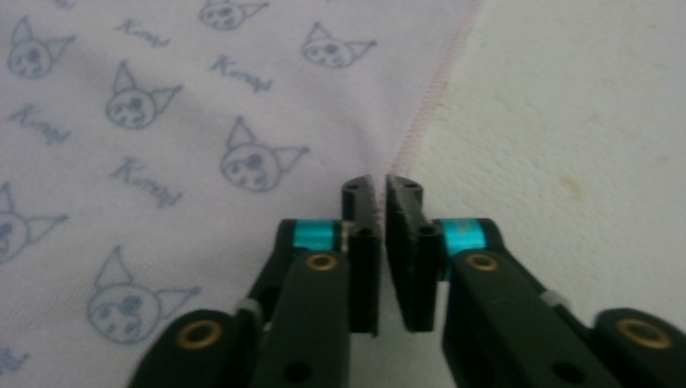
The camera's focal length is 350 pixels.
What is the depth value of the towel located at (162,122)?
13.5cm.
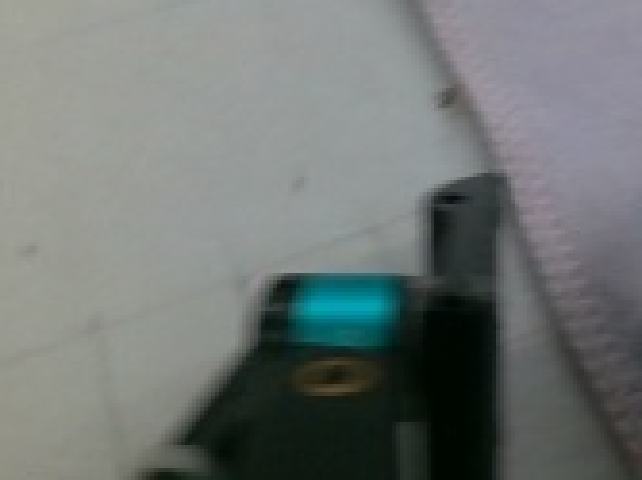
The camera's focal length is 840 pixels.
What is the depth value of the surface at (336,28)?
14.5cm.
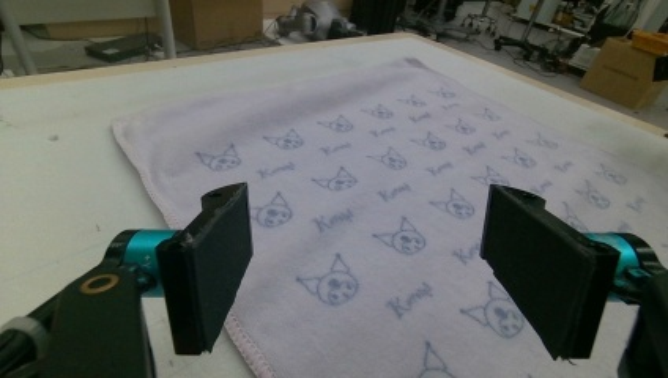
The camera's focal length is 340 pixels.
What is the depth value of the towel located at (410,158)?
27.2cm.
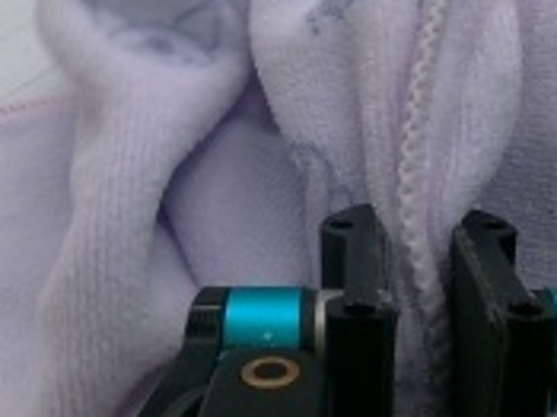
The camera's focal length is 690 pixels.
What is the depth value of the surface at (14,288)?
16.2cm.
